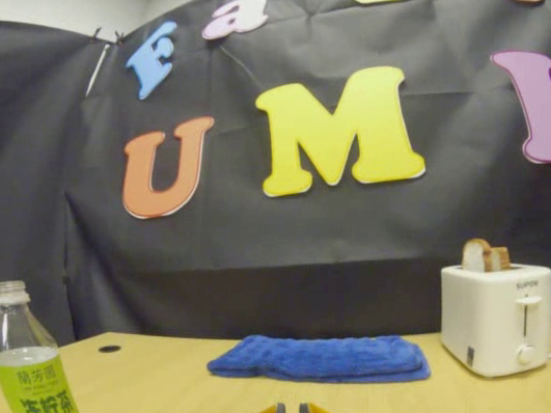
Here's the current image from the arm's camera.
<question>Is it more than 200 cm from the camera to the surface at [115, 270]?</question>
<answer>no</answer>
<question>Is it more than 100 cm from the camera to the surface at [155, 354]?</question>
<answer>no</answer>
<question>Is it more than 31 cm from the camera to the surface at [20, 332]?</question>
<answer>no</answer>
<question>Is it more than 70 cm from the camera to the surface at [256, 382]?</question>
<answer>no</answer>
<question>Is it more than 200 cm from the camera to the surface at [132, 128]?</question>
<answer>no</answer>
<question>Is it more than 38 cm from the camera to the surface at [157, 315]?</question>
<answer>yes</answer>
